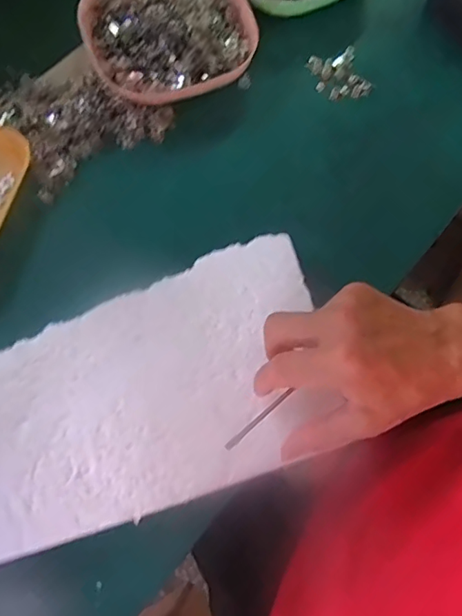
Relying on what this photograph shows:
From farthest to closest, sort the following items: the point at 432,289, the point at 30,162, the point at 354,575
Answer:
the point at 432,289 > the point at 30,162 > the point at 354,575

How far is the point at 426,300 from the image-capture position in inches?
43.79

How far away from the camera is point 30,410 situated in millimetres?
348

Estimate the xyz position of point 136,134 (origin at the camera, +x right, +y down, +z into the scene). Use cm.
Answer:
(-7.6, -14.1, 42.1)

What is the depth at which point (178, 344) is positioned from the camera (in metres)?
0.361

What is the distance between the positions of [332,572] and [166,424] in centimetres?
15.6

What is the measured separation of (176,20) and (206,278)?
8.46 inches

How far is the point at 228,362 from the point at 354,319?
101 mm

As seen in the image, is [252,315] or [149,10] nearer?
[252,315]

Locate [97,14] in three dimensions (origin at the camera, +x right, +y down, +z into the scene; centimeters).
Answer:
(-11.3, -24.9, 43.3)

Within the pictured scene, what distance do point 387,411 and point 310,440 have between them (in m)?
0.051

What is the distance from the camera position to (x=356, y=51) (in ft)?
1.431

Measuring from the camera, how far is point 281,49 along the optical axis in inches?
16.97

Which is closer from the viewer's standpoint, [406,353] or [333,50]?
[406,353]

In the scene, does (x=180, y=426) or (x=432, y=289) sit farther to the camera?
(x=432, y=289)

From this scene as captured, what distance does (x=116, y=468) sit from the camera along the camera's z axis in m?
0.338

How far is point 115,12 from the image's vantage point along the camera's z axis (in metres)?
0.429

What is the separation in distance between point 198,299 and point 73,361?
91mm

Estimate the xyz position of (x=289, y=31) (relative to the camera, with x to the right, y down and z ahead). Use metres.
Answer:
(0.050, -0.241, 0.435)

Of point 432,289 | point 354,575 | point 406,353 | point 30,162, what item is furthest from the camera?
point 432,289

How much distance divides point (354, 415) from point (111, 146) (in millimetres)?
279

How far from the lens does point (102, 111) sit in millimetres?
419

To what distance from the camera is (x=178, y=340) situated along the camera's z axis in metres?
0.361
